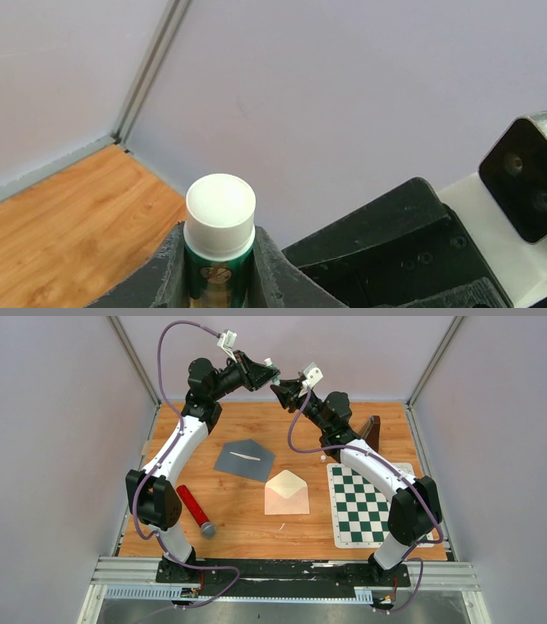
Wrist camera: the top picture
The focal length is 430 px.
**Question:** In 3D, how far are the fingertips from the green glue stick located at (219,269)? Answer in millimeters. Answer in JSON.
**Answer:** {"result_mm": 37}

